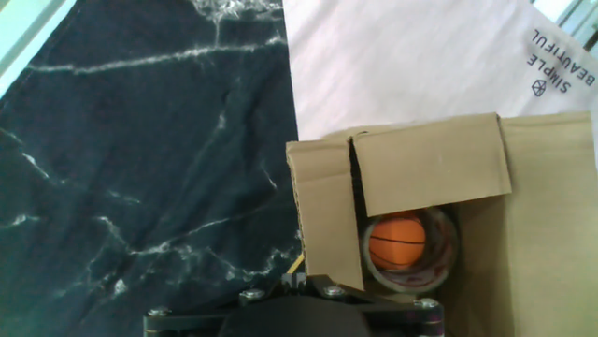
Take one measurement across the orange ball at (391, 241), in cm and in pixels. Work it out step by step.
Real size ≈ 5.1 cm
Endpoints: (369, 241), (424, 241)
Size in the image = 424 - 369 = 55 px
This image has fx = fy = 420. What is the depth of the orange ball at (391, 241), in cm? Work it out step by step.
Depth = focal length × real size / size in the image = 420 × 5.1 / 55 = 38.9 cm
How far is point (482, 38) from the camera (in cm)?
44.1
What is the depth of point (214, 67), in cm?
42.3
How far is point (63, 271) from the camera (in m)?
0.419
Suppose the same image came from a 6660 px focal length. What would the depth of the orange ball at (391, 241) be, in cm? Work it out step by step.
Depth = focal length × real size / size in the image = 6660 × 5.1 / 55 = 617.6 cm
